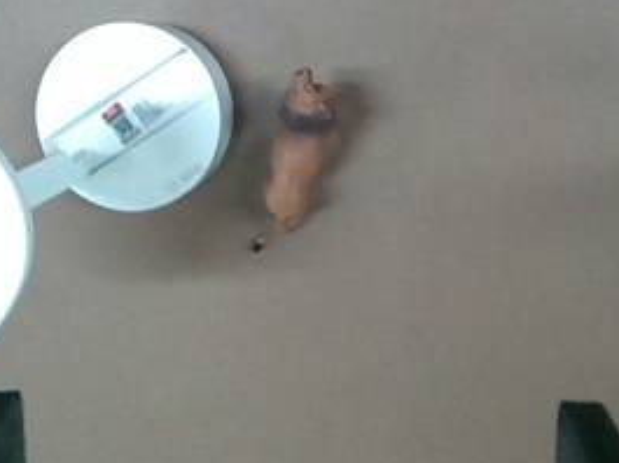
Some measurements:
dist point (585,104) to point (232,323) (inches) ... 10.7
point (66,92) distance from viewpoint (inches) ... 22.2
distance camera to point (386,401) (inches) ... 24.3
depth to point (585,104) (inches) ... 21.9
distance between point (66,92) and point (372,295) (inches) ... 9.2
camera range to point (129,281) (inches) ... 24.5
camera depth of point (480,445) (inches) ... 24.3
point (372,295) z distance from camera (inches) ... 23.7
